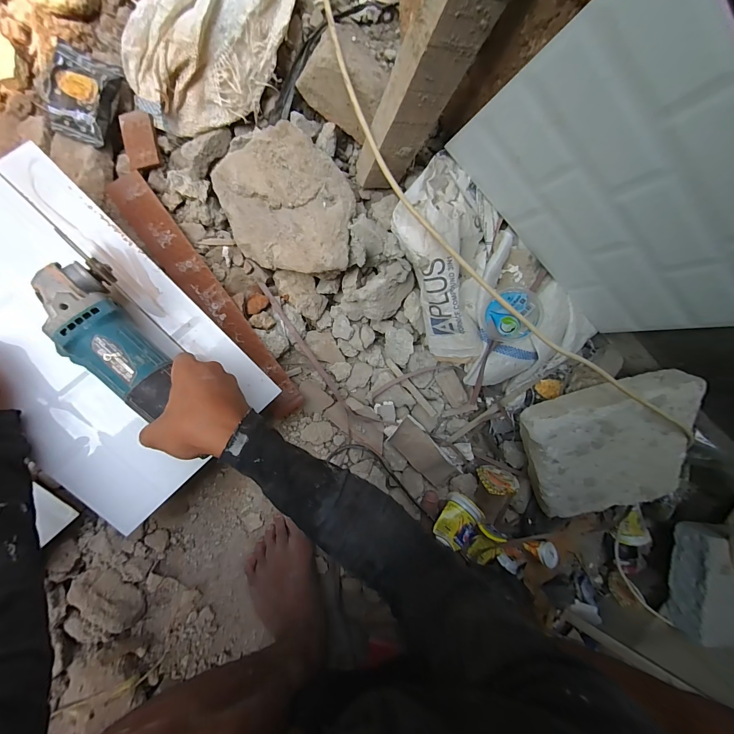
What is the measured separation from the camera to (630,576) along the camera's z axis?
2.446ft

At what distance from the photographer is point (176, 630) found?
1.572 feet

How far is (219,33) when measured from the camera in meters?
0.384

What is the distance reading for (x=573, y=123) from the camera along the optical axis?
0.319 metres

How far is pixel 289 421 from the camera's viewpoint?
1.805 feet

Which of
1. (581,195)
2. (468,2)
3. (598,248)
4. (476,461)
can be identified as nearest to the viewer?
(468,2)

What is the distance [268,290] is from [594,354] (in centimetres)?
60.8

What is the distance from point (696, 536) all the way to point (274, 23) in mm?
1105

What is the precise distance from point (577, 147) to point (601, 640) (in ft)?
2.970

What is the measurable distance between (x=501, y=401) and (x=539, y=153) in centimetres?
39.3

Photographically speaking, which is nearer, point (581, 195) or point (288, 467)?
point (288, 467)

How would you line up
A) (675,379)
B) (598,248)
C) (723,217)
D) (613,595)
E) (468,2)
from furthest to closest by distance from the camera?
(613,595) > (675,379) > (598,248) > (723,217) > (468,2)

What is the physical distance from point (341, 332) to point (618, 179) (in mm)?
379

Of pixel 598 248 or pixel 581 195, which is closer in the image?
pixel 581 195

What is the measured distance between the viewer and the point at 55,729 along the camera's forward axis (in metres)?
0.404

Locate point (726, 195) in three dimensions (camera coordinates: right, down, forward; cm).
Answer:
(32.2, -15.4, 29.2)

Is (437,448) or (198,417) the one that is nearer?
(198,417)

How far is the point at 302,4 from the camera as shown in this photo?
1.304 feet

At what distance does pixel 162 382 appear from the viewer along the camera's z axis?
338mm

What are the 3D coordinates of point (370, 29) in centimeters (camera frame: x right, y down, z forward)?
(0.5, -43.3, 41.9)

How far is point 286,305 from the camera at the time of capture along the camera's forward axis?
1.730ft

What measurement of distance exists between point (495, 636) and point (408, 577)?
0.085 metres

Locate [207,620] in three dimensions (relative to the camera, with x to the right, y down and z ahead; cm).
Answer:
(-24.3, 38.6, 49.8)
